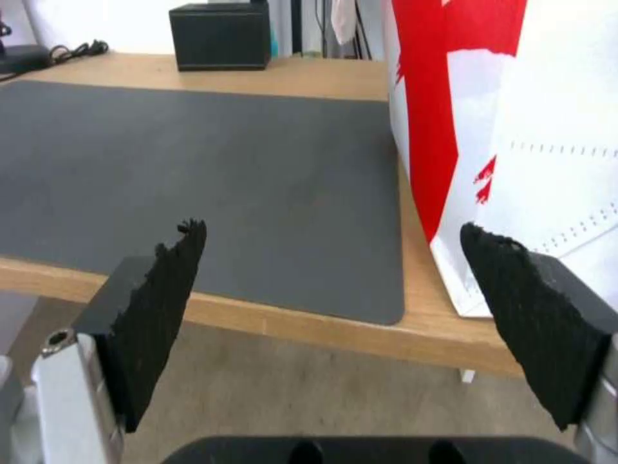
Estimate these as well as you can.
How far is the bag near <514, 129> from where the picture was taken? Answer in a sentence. The distance from the camera to the bag near <514, 129> is 7.2in.
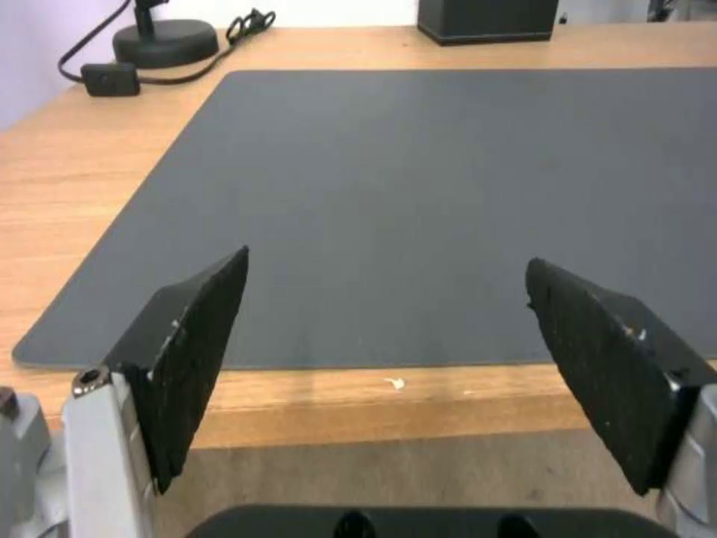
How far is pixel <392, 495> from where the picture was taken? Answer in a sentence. The distance from the camera to pixel <392, 495> is 35.8in.
